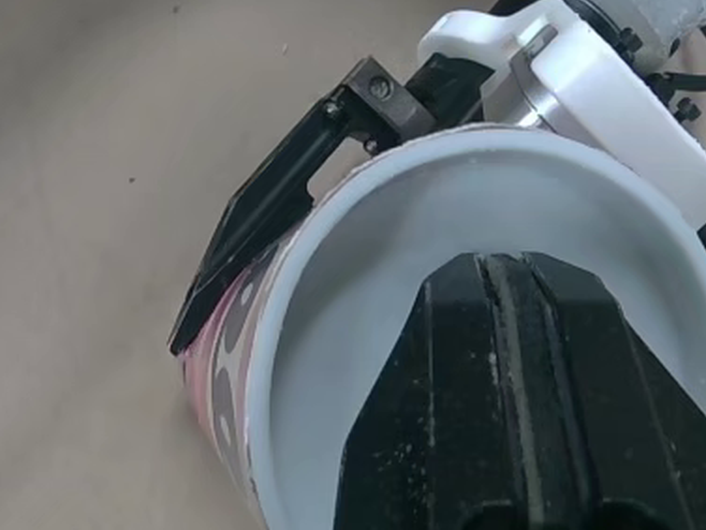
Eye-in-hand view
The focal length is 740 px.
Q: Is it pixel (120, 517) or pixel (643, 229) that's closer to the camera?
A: Pixel (643, 229)
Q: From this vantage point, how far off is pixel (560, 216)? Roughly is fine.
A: 10cm
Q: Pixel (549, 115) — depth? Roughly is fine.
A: 13cm
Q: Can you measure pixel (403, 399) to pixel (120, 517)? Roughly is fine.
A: 17cm
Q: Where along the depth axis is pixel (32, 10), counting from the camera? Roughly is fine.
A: 21cm
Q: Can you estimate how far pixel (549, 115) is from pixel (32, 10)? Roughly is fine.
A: 15cm
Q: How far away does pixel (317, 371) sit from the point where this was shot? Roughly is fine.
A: 10cm
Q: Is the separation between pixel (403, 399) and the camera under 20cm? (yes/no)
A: Yes
